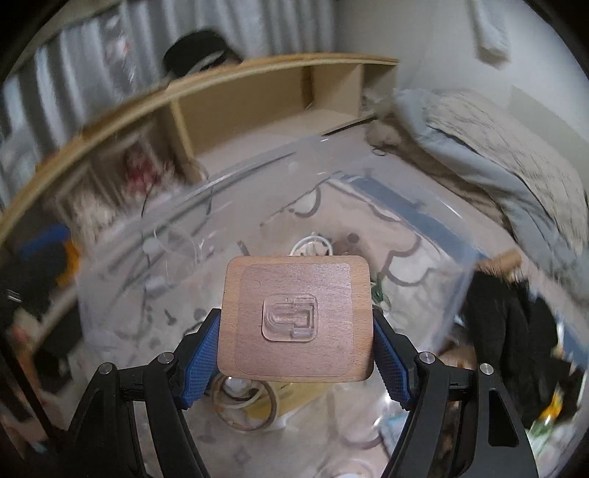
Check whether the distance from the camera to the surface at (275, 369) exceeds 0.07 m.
Yes.

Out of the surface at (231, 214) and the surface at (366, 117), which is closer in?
surface at (231, 214)

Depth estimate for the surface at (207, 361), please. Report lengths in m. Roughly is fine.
0.08

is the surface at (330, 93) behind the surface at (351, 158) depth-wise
Yes.

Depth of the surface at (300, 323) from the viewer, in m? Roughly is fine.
0.10

